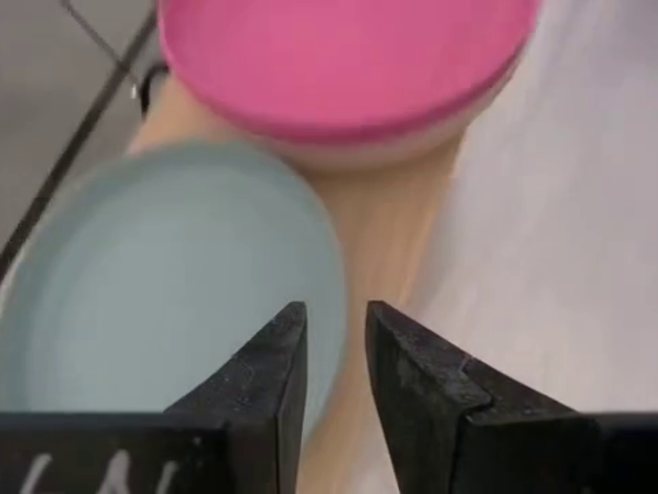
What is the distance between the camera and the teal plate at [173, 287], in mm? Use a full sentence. Looking through the camera, the teal plate at [173, 287] is about 231 millimetres away.
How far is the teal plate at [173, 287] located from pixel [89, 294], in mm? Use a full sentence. Measured point to point, the teal plate at [173, 287] and pixel [89, 294] are 50 millimetres apart.
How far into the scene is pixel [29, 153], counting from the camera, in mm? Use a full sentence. Along the camera's viewing axis, pixel [29, 153] is 1607 millimetres out.
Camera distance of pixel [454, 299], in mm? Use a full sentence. From the lens, pixel [454, 299] is about 358 millimetres away.
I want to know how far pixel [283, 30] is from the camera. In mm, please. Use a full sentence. Seen from the camera, pixel [283, 30] lies at a depth of 231 millimetres.
